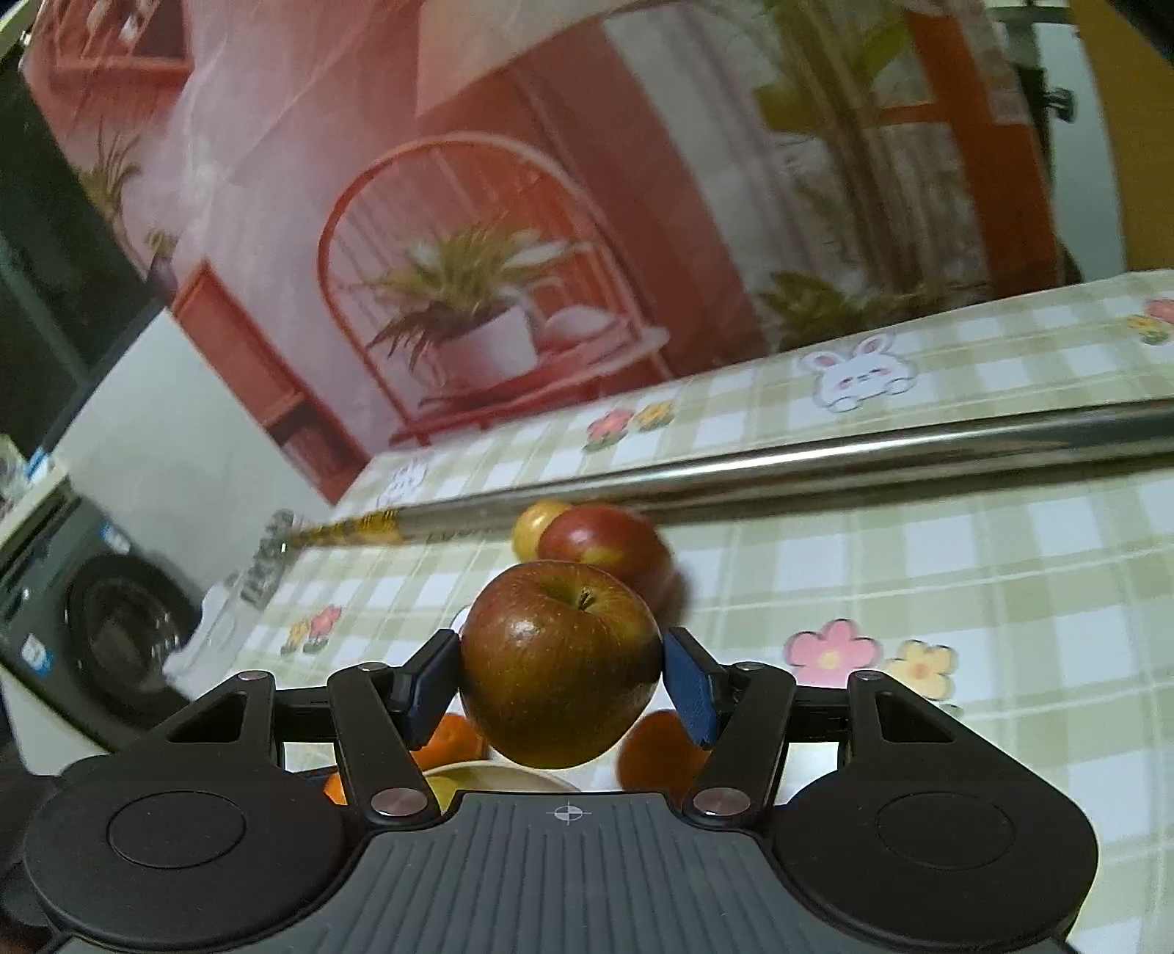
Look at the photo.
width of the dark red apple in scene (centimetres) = 4.8
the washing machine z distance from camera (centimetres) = 118.3
